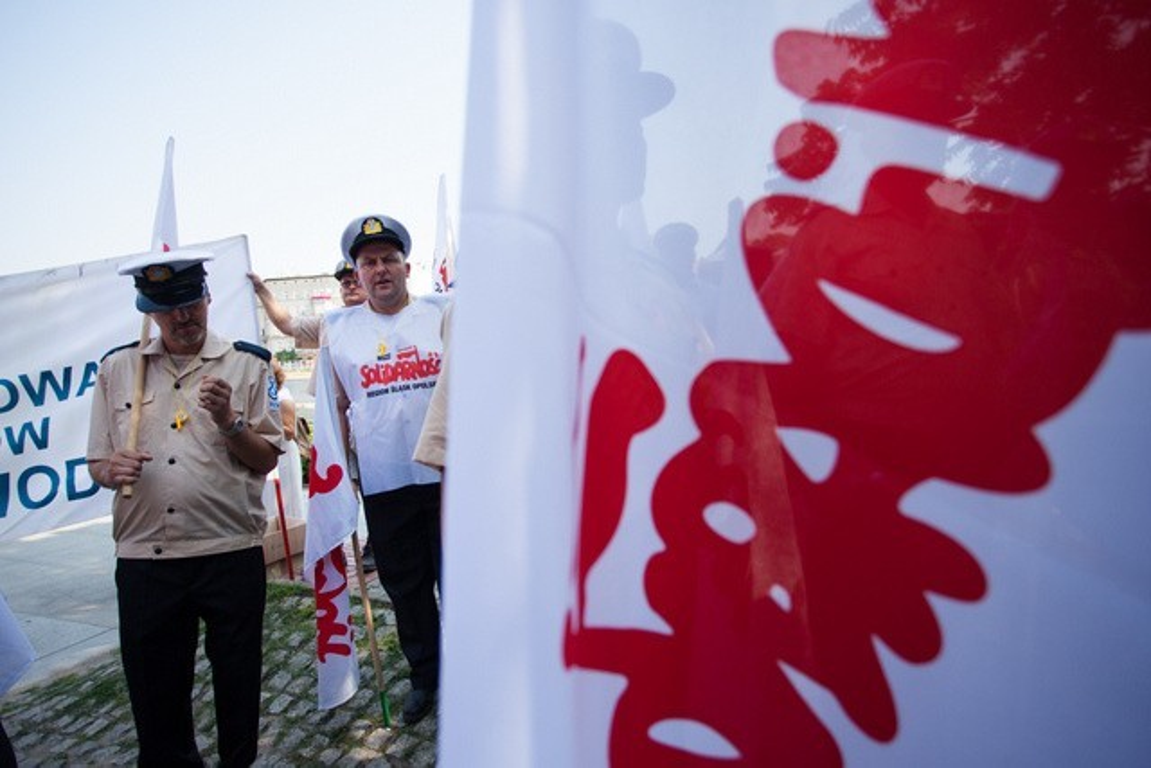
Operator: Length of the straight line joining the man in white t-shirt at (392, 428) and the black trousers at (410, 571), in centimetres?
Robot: About 53.8 centimetres.
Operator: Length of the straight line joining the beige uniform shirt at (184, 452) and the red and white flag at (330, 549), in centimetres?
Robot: About 63.0 centimetres.
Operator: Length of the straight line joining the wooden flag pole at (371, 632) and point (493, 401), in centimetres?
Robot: About 217.4 centimetres.
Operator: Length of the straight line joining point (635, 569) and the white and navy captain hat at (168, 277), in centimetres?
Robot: About 184.6 centimetres.
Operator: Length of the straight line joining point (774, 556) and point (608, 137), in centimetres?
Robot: About 63.5 centimetres.
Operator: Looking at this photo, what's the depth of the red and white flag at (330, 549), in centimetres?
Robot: Depth: 263.7 centimetres.
